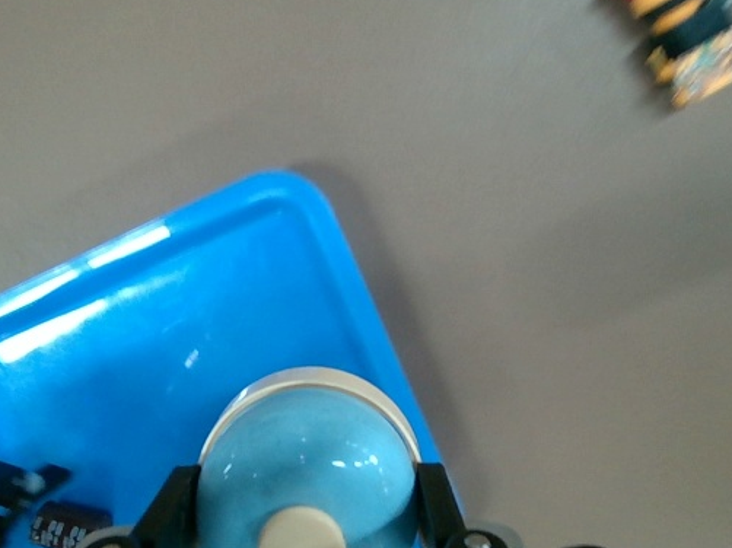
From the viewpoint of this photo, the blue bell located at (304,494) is thirteen centimetres away.
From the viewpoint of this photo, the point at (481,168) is thirty-three centimetres away.
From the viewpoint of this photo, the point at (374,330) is thirty-two centimetres away.
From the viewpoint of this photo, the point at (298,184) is thirty-one centimetres away.
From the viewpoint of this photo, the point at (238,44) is thirty-three centimetres away.
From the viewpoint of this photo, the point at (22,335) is thirty-seven centimetres away.
